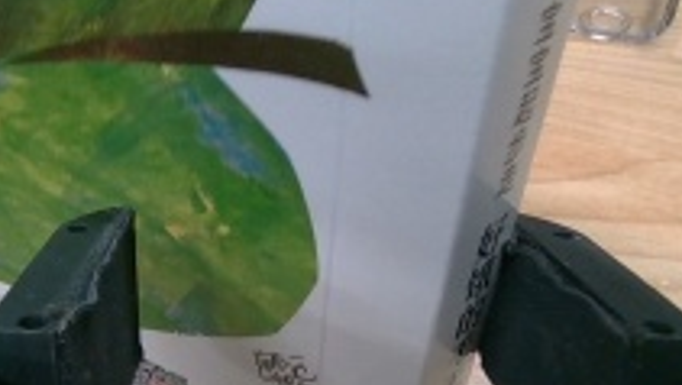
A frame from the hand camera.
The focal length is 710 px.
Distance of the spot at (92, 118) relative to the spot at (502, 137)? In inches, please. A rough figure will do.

~2in

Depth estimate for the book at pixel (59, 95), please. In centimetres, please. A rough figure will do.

~9cm

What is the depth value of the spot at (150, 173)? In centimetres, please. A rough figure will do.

~9cm

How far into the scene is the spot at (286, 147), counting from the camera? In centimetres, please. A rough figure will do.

~8cm

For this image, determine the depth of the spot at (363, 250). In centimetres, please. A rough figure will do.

~8cm

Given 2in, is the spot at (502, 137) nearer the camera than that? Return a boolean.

false

